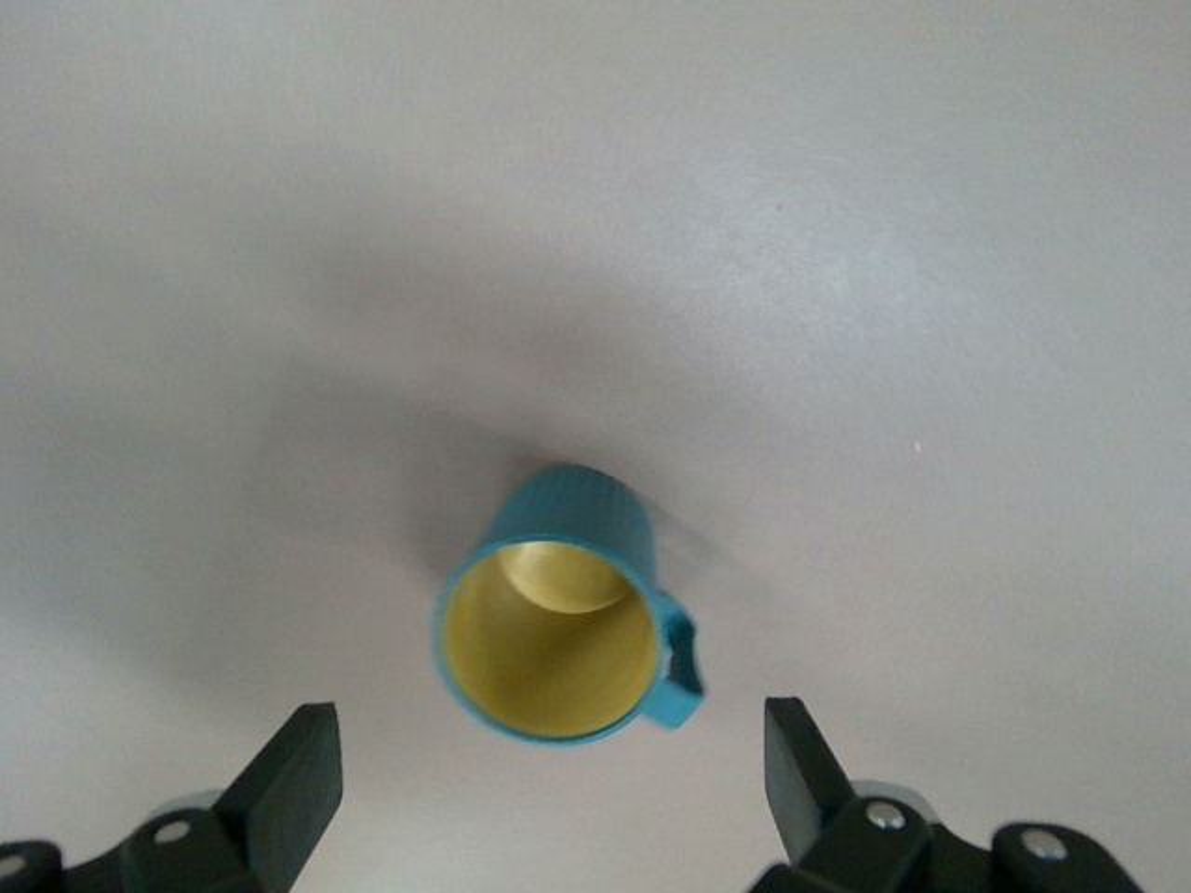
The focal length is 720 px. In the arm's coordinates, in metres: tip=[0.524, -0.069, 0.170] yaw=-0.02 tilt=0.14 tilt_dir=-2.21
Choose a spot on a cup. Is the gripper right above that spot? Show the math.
Cup: pixel (555, 635)
Spot straight below the gripper: (603, 496)
Error right in the image ~ -0.020 m
Error up in the image ~ -0.055 m
Image right, in the arm's axes = (cos(yaw), sin(yaw)) = (cos(-0.02), sin(-0.02)) = (1.000, -0.020)
Image up, in the arm's axes = (-sin(yaw), cos(yaw)) = (0.020, 1.000)
Move = error right * image right + error up * image up = -0.020 * (1.000, -0.020) + (-0.055) * (0.020, 1.000) = (-0.021, -0.055) m
Goal = tip + move = (0.524, -0.069) + (-0.021, -0.055) = (0.503, -0.124) m
Length of the move = sqrt((-0.021)**2 + (-0.055)**2) = 0.059 m
Lined up (within 0.02 m)? 0.059 >= 0.02, so no
